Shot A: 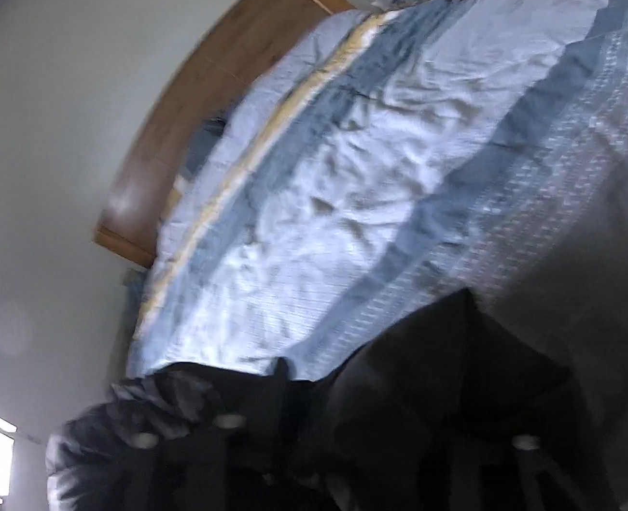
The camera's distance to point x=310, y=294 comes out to 0.307 m.
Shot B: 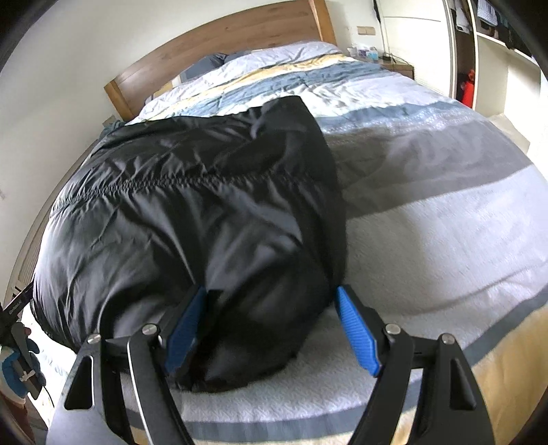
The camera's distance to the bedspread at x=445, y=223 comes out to 0.169 m.
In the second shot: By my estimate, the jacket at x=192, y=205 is 0.144 m from the camera.
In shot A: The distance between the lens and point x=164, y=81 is 1.164 m.
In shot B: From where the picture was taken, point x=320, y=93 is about 0.478 m away.
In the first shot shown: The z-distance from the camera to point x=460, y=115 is 0.244 m.
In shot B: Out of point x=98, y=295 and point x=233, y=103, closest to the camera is point x=98, y=295.
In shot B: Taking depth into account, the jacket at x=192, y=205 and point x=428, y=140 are 0.351 m apart.
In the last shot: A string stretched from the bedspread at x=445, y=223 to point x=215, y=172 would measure 0.236 m.
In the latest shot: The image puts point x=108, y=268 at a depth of 0.111 m.
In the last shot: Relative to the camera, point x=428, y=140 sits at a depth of 0.246 m.
